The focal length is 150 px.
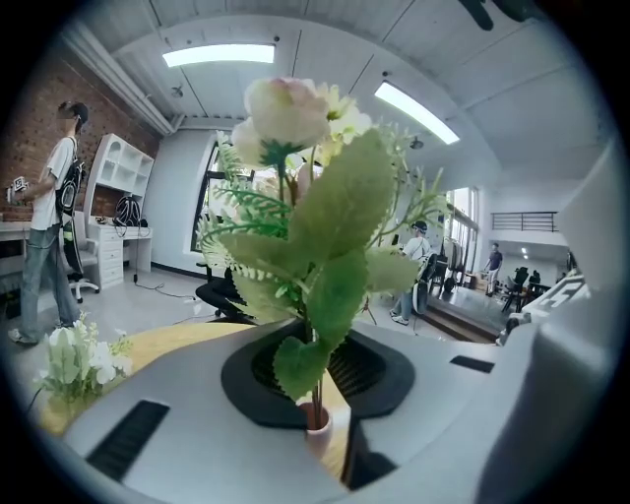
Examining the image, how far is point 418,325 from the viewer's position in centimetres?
193.9

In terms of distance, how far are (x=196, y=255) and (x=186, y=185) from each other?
4.145 feet

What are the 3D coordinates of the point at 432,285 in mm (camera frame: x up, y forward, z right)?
(-1062, 3339, 3253)

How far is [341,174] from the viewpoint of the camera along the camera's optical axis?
0.075 metres

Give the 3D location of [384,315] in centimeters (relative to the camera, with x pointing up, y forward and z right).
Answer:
(-112.8, 217.9, 117.0)

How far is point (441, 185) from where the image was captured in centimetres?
249.5

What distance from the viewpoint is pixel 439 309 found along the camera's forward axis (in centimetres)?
214.6

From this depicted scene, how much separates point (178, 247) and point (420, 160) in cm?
480.1

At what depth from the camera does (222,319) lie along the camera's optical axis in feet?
3.833

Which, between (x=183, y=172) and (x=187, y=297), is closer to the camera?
(x=187, y=297)

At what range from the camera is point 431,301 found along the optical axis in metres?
2.400

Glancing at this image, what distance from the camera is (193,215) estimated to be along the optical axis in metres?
2.244

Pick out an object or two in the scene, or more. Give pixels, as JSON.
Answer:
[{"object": "person", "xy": [49, 227]}, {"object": "green stem", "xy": [316, 390]}]

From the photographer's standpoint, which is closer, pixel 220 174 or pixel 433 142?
pixel 433 142

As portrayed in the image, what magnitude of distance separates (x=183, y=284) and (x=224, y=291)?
145.1cm

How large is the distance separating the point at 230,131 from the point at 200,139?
614mm

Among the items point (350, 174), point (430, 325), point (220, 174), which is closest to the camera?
point (350, 174)

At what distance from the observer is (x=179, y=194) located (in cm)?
200.8
